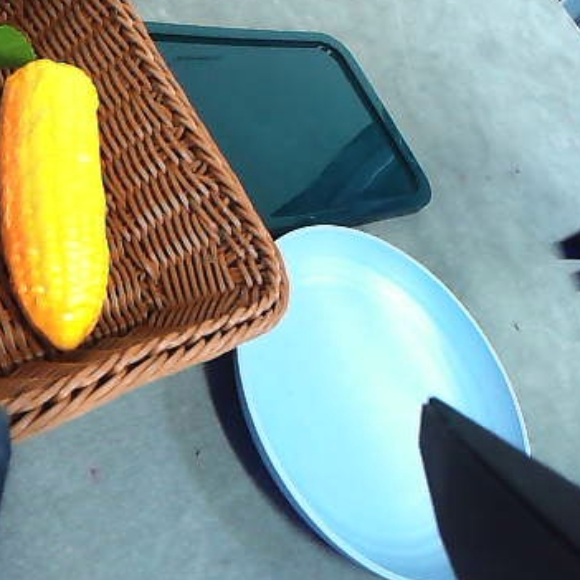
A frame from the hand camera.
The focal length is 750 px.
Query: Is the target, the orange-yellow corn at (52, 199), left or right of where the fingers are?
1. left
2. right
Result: 1. left
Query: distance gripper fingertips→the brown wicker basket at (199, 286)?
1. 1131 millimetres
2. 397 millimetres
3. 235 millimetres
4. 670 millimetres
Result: 3. 235 millimetres
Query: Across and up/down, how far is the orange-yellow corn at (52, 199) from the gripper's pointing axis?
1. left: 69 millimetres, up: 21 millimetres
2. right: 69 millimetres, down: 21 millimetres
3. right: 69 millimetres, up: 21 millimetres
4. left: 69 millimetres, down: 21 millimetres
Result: 4. left: 69 millimetres, down: 21 millimetres
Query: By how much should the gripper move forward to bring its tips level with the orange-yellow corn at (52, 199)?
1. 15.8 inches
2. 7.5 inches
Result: 2. 7.5 inches
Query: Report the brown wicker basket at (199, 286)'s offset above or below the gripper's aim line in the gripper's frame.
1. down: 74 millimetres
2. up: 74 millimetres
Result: 1. down: 74 millimetres
